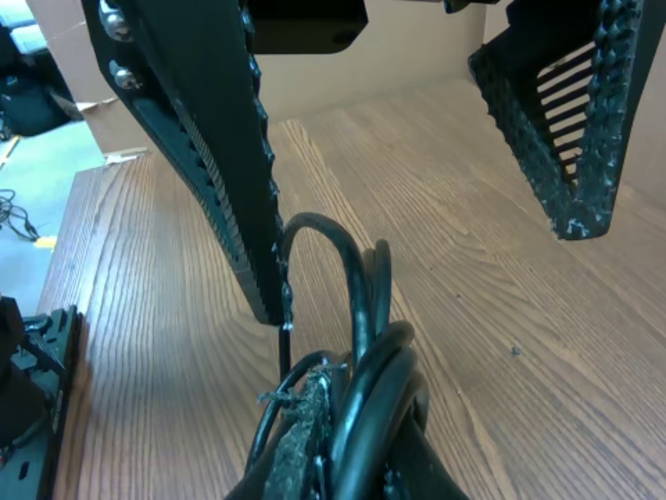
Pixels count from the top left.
Range to the spot at (136, 211)? Round it.

About 28 in.

Range to the spot at (52, 234)? Round it.

About 88 in.

Range to the spot at (530, 420)? Round it.

About 15 in.

Range to the spot at (183, 247)? Round it.

About 25 in.

Range to the spot at (602, 70)? Round it.

About 5 in.

Range to the spot at (547, 231)? Round it.

About 22 in.

Estimate how far from the lens the spot at (368, 354) is. Round it.

It's about 3 in away.

The spot at (602, 70) to the spot at (52, 234), how far? Round it.

Approximately 100 in.

